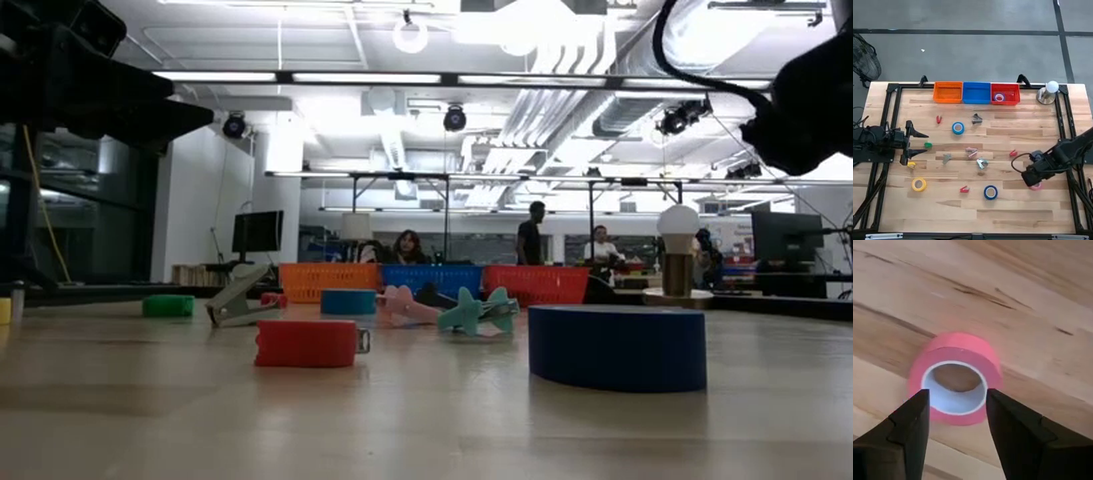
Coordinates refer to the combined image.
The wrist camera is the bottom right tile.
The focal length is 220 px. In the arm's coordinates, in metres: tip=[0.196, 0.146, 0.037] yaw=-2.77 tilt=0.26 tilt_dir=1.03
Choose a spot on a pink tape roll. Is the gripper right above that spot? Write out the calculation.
Pink tape roll: at (955, 379)
Where the gripper would land: (966, 372)
Gap right in the image ≈ -0.010 m
Gap up in the image ≈ -0.022 m
Image right, in the arm's axes = (cos(yaw), sin(yaw)) = (cos(-2.77), sin(-2.77)) = (-0.932, -0.363)
Image up, in the arm's axes = (-sin(yaw), cos(yaw)) = (0.363, -0.932)
Move = gap right × image right + gap up × image up = -0.010 × (-0.932, -0.363) + (-0.022) × (0.363, -0.932) = (0.001, 0.024) m
Goal = tip + move = (0.196, 0.146) + (0.001, 0.024) = (0.197, 0.170) m
Distance to move = √(0.001² + 0.024²) = 0.024 m
Lined up (within 0.02 m)? 0.024 ≥ 0.02, so no
